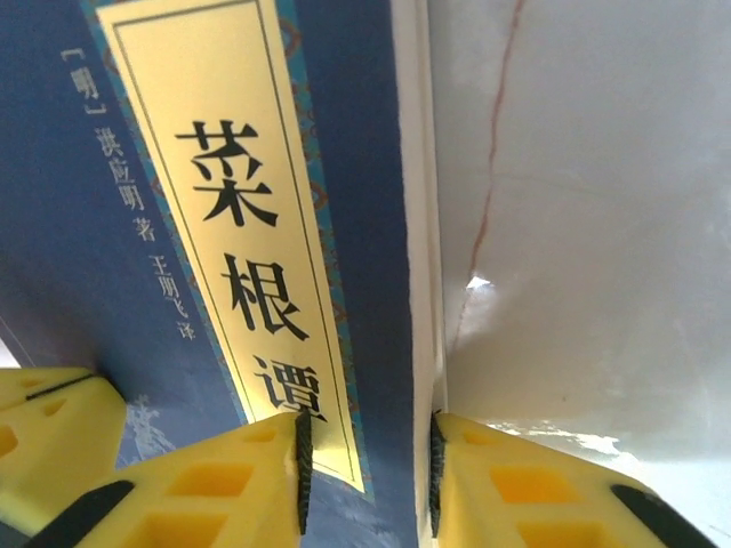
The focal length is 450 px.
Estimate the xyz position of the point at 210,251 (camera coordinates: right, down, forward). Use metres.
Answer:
(-0.026, -0.004, 0.077)

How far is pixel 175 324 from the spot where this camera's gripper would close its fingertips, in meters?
0.05

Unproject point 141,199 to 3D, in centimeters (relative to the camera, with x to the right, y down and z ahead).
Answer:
(-3.9, -1.3, 7.8)

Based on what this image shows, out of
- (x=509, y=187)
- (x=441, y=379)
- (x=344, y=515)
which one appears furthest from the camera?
(x=344, y=515)

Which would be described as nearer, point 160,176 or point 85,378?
point 160,176

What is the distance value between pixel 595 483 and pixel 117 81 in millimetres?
89

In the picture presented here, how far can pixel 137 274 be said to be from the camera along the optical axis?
0.09 m

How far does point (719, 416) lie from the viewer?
0.232ft

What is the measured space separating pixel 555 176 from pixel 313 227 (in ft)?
0.11

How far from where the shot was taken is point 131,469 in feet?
0.22

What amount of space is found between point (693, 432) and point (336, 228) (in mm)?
68

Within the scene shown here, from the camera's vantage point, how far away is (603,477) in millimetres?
65

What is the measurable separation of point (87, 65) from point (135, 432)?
111mm

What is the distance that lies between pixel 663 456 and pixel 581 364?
0.02 metres

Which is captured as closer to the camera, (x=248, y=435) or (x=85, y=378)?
(x=248, y=435)

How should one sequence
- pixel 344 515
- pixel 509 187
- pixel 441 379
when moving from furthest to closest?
pixel 344 515
pixel 441 379
pixel 509 187

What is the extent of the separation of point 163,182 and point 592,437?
0.09 meters

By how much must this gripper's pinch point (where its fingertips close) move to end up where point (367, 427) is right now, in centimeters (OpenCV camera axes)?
(-0.1, -0.5, -1.0)

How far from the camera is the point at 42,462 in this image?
9.5 cm

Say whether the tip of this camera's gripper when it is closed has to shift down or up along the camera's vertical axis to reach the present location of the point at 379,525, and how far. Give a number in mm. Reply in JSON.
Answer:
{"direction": "down", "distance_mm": 23}

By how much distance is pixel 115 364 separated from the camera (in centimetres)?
11.5

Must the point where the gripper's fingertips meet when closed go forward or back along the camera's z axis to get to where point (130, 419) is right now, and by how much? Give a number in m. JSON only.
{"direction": "forward", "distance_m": 0.039}

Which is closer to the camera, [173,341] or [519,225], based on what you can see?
[519,225]

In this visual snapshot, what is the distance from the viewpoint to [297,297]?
2.89 inches

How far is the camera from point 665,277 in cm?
6.2

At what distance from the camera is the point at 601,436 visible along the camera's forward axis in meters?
0.08

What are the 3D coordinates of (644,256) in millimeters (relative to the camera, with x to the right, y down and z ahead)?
(39, -2, 62)
